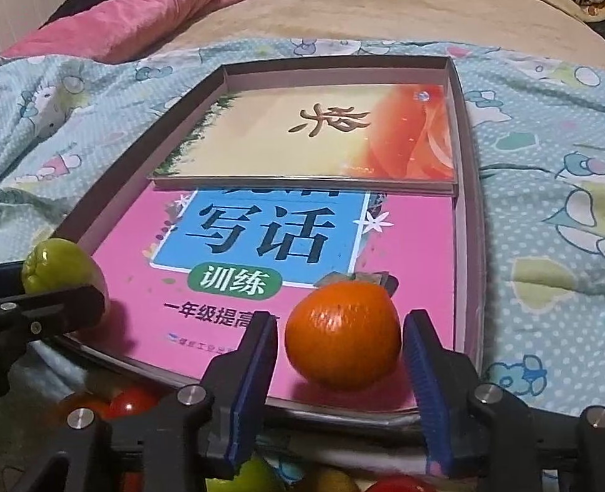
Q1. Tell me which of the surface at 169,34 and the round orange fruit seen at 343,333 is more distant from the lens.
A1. the surface at 169,34

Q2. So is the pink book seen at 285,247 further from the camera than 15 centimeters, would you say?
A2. yes

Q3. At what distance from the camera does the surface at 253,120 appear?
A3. 29 centimeters

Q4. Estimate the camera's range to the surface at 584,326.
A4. 14 centimeters

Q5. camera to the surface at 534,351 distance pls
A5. 13 centimeters

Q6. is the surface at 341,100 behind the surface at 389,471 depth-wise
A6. yes

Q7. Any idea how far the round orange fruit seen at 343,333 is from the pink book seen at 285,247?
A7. 10 centimeters

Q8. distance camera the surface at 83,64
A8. 43 centimeters

